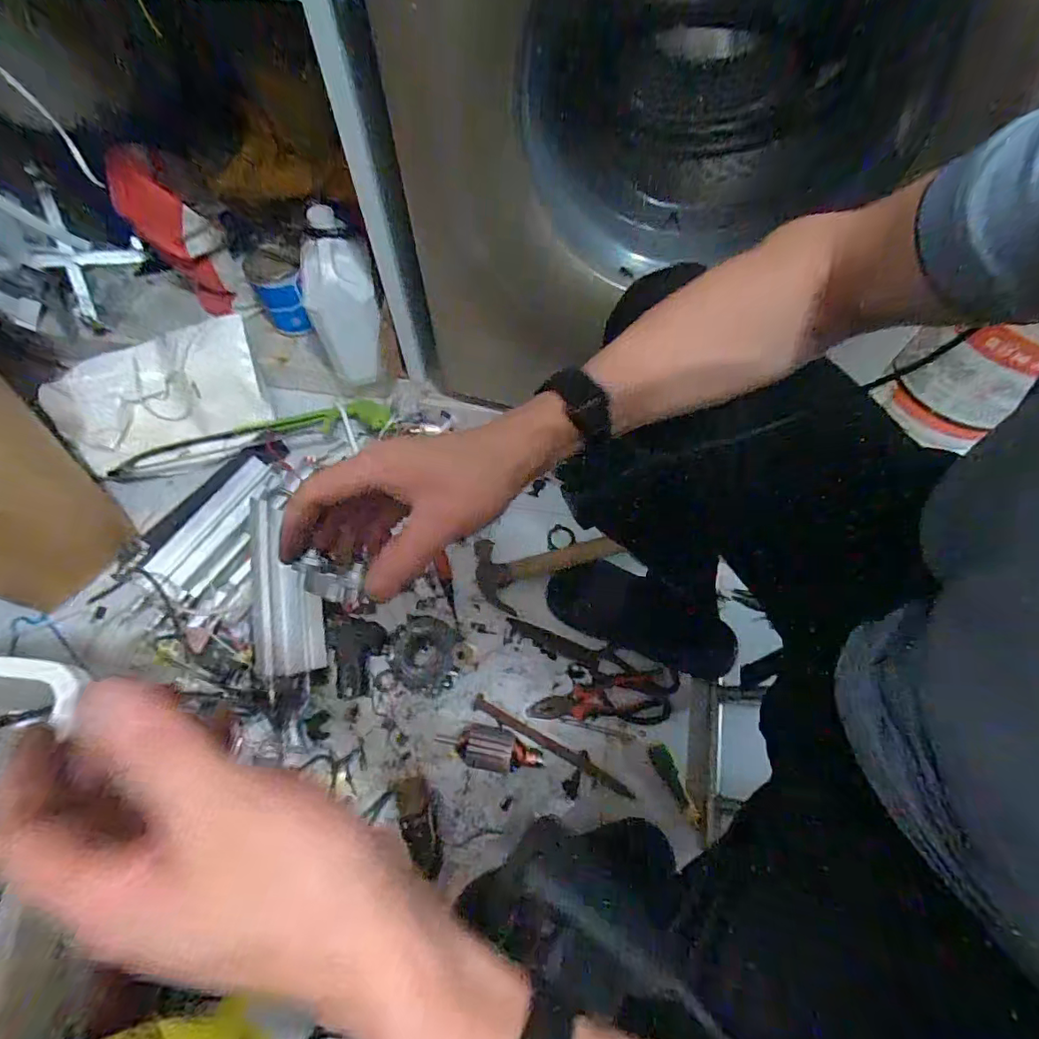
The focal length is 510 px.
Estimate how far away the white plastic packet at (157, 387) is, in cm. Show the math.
Opposite edges: (59, 429), (254, 364)
Actual size ≈ 36.2 cm
Size in the image = √((254 − 59)² + (429 − 364)²) = 206 px
Distance from the camera = focal length × actual size / size in the image = 510 × 36.2 / 206 = 89.6 cm
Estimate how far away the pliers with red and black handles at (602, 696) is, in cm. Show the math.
Opposite edges: (527, 708), (671, 712)
Actual size ≈ 20.8 cm
Size in the image = √((671 − 527)² + (712 − 708)²) = 144 px
Distance from the camera = focal length × actual size / size in the image = 510 × 20.8 / 144 = 73.7 cm
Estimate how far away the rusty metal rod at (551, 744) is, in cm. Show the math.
Opposite edges: (474, 699), (635, 796)
Actual size ≈ 26.3 cm
Size in the image = √((635 − 474)² + (796 − 699)²) = 188 px
Distance from the camera = focal length × actual size / size in the image = 510 × 26.3 / 188 = 71.3 cm
